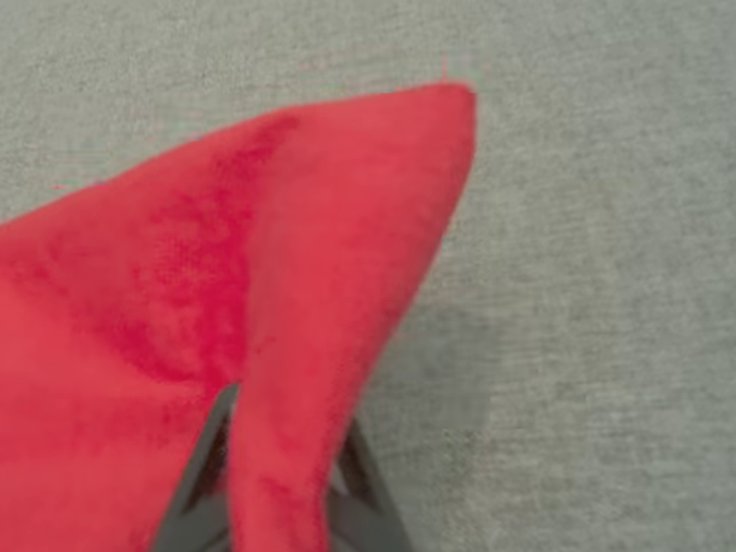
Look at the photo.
Q1. Looking at this photo, is the spot at (430,54) or the spot at (466,290) farther from where the picture was taken?
Options: the spot at (466,290) | the spot at (430,54)
A1. the spot at (430,54)

Q2. Depth-wise, the spot at (546,161) or the spot at (495,515): which comes first?
Options: the spot at (495,515) | the spot at (546,161)
A2. the spot at (495,515)

Q3. The spot at (195,69) — depth?
Options: 22 cm | 11 cm
A3. 22 cm

Q4. For the log: distance between the spot at (546,467) and the spot at (726,99)?
Options: 1 cm | 3 cm | 5 cm | 10 cm
A4. 10 cm

Q5. Tell me the distance from the viewpoint to the spot at (726,99).
Options: 39 cm | 18 cm
A5. 18 cm

Q6. Distance between the spot at (430,54) and the spot at (495,515) please
Options: 7 cm | 13 cm
A6. 13 cm

